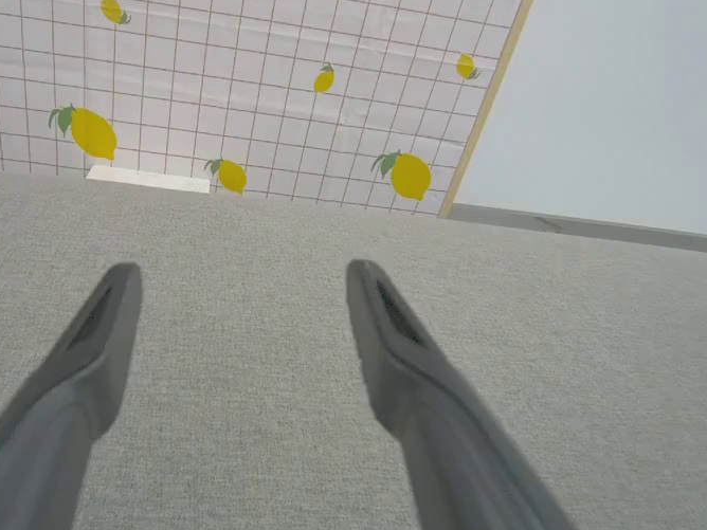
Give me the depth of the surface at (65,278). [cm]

28.1 cm

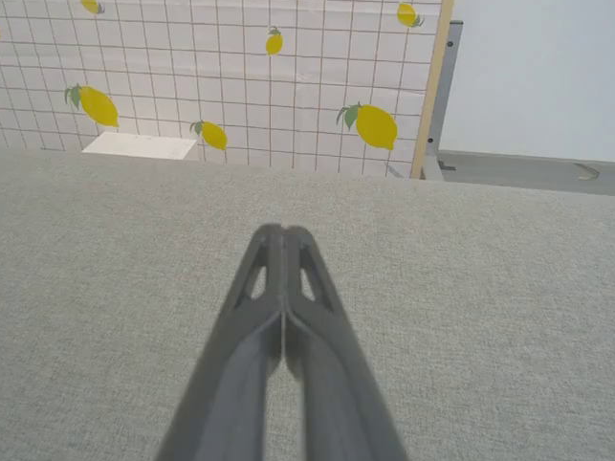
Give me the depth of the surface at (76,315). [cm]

28.2 cm

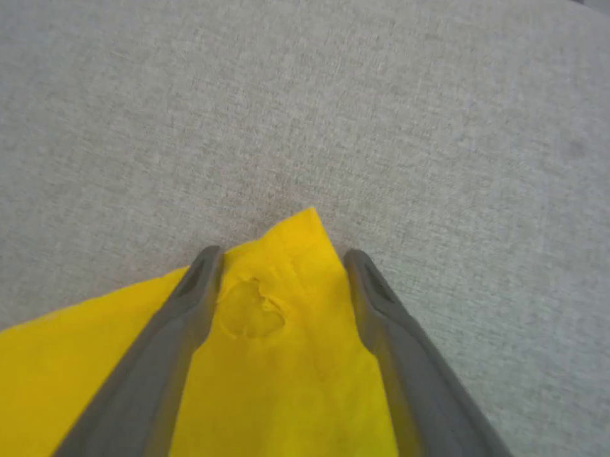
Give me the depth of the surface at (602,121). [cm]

14.2 cm

